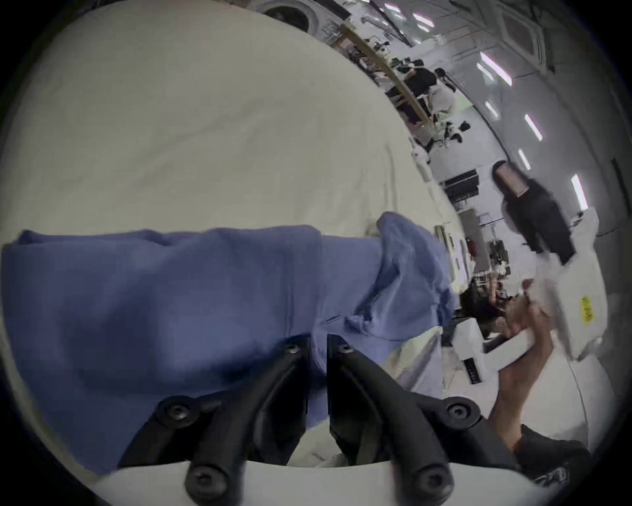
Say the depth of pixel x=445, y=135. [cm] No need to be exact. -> Pixel x=445, y=135 sits about 250 cm away.
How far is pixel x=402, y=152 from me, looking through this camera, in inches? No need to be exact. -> Looks like 17 in.
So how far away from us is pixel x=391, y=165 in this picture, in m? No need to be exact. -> Around 0.32 m.
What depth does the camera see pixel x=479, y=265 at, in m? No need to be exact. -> I'd say 2.37 m.
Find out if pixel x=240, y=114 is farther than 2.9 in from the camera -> yes
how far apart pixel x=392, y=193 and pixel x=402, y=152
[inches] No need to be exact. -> roughly 10 in
